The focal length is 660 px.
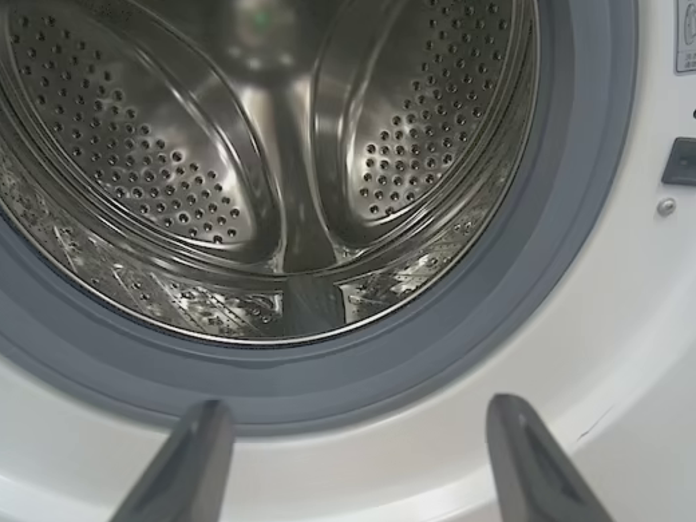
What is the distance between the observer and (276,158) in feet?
2.018

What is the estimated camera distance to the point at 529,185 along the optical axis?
31.7 cm

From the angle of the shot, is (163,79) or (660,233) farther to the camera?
(163,79)

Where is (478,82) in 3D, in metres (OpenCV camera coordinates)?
(0.108, -0.149, 0.558)

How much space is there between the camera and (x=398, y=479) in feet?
1.252

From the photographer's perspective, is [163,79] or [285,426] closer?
[285,426]

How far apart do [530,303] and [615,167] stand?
7.6 cm

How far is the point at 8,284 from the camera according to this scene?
30.7cm

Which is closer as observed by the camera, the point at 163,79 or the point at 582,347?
the point at 582,347

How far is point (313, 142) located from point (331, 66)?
0.069 metres

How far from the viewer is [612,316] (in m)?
0.339

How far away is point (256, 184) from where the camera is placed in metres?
0.627

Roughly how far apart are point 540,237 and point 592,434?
123 millimetres

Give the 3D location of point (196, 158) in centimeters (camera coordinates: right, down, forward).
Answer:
(-13.8, -9.2, 60.5)

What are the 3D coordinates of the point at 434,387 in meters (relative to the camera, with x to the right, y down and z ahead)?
(0.046, 0.068, 0.352)

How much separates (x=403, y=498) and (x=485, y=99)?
0.340 metres

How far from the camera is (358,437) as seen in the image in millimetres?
366

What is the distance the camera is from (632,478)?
0.375 metres

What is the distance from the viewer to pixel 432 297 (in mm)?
362

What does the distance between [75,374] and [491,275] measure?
0.212m

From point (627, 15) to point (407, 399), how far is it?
210 mm
